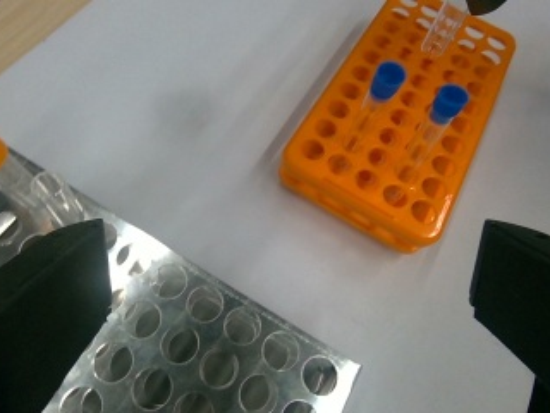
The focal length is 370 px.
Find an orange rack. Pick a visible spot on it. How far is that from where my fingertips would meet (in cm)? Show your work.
Where the fingertips would meet: pixel (287, 231), depth ≈ 11.4 cm
Orange rack: pixel (346, 179), depth ≈ 26.5 cm
Forward = object depth - fingertip depth = 26.5 - 11.4 = 15.1 cm
Right of the fingertips ≈ 5.4 cm
Down from the fingertips ≈ -2.7 cm
Distance = sqrt(forward^2 + right^2 + down^2) = sqrt(15.1^2 + 5.4^2 + (-2.7)^2) = 16.3 cm
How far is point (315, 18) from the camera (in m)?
0.396
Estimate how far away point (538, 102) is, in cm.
37.8
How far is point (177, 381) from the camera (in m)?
0.182
